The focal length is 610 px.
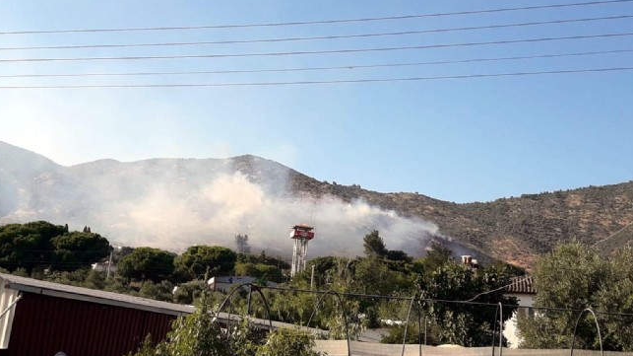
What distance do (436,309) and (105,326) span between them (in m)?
15.1

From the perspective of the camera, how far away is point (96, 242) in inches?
2754

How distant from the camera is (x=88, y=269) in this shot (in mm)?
58779

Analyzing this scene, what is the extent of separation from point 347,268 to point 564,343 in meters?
29.1

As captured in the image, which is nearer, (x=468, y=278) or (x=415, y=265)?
(x=468, y=278)

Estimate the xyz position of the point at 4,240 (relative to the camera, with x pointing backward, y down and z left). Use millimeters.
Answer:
(-62301, 6350, 31914)

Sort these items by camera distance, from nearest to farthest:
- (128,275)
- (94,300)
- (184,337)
(184,337)
(94,300)
(128,275)

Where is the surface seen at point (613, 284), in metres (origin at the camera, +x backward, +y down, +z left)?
(-21.01, 3.68, -10.28)

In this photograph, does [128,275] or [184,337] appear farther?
[128,275]

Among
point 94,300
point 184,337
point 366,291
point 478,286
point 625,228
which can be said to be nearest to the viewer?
point 184,337

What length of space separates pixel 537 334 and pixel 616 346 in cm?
277

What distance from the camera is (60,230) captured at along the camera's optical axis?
70702 millimetres

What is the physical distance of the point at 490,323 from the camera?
88.6 feet

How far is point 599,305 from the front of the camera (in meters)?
21.0

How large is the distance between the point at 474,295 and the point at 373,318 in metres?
11.4

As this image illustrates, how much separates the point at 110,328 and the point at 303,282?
34870 mm

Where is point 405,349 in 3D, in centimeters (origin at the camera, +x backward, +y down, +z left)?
(-1513, 426, -220)

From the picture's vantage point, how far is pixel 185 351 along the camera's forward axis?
31.2 ft

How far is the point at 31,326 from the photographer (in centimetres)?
1474

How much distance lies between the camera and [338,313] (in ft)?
82.1

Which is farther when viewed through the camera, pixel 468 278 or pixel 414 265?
pixel 414 265

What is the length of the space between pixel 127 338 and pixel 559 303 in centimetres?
1517

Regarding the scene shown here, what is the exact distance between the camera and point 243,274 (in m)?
68.5
